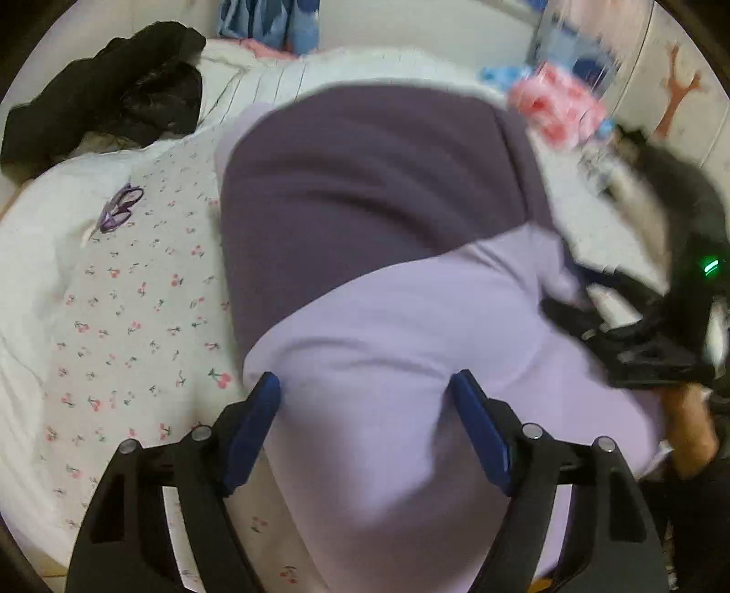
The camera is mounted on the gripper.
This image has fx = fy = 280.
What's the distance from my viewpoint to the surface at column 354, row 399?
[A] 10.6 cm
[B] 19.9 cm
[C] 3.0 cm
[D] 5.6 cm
[A]
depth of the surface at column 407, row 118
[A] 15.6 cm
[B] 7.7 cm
[A]
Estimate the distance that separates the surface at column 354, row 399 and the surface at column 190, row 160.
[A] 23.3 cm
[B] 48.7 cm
[B]
